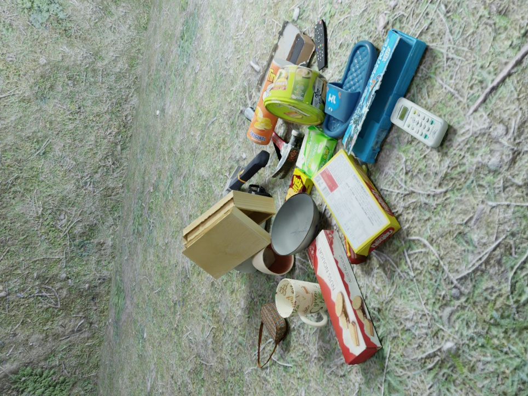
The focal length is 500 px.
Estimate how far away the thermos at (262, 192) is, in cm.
137.7
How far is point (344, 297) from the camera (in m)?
0.995
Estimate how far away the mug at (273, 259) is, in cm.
125.1
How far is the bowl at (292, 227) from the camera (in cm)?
114.7
